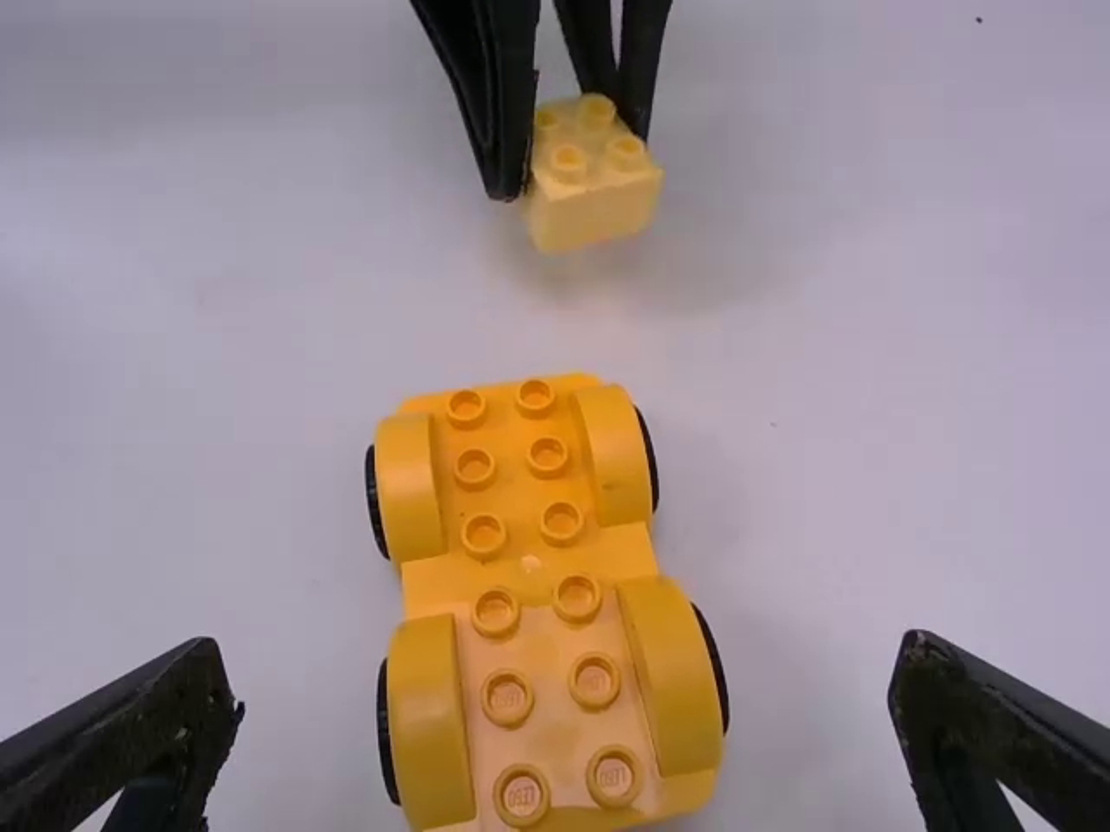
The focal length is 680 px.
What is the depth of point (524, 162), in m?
0.169
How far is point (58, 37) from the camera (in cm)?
29.1
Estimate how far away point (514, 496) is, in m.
0.146
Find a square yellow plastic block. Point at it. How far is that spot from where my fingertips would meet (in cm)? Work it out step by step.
Where the fingertips would meet: at (562, 673), depth ≈ 9.5 cm
Square yellow plastic block: at (595, 182), depth ≈ 16.9 cm
Ahead = object depth - fingertip depth = 16.9 - 9.5 = 7.4 cm
Right of the fingertips ≈ 0.9 cm
Down from the fingertips ≈ -9.5 cm
Total distance = √(ahead² + right² + down²) = √(7.4² + 0.9² + (-9.5)²) = 12.1 cm
